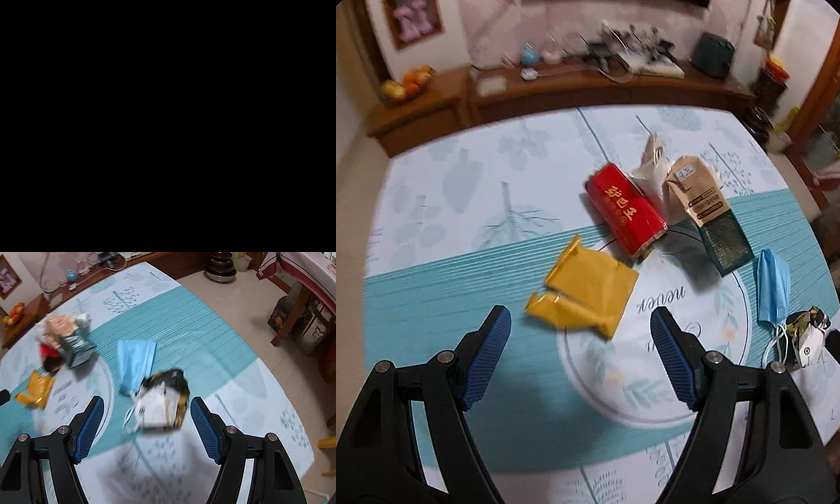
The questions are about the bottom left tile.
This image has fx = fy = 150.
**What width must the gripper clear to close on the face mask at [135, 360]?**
52 millimeters

